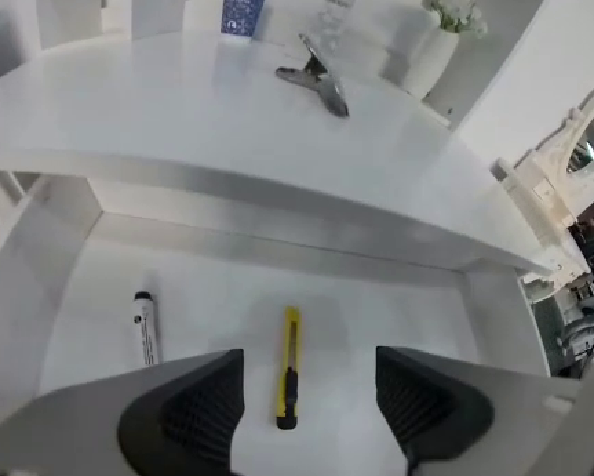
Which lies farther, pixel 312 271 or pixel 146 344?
pixel 312 271

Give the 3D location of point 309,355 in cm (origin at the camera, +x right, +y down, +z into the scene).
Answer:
(1.0, 10.4, 16.8)

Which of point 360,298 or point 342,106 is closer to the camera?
point 342,106

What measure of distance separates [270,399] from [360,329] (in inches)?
4.28

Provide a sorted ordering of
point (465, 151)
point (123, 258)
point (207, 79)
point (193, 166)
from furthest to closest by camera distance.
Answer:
point (465, 151) > point (123, 258) > point (207, 79) > point (193, 166)

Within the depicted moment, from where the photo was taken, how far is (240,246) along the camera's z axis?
213mm

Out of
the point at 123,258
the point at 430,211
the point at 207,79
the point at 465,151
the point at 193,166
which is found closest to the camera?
the point at 193,166

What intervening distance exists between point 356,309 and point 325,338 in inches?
1.87

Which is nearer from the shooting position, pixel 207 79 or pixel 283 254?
pixel 207 79

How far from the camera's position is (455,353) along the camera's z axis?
20.2cm

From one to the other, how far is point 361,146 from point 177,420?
0.17 m

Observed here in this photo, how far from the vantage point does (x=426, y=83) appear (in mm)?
381

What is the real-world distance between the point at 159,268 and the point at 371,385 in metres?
0.23

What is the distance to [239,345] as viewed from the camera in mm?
159

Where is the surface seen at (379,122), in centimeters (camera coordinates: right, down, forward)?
(8.5, -12.3, 19.3)

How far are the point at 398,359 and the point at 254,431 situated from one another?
13.7 cm

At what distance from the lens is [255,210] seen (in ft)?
0.62

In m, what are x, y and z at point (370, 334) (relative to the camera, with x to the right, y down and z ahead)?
(0.075, 0.099, 0.193)

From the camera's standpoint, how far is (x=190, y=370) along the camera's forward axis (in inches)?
2.53

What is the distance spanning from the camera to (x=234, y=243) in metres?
0.21

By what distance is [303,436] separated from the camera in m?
0.13

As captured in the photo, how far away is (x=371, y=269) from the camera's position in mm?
242

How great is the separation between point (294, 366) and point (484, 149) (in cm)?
101.9
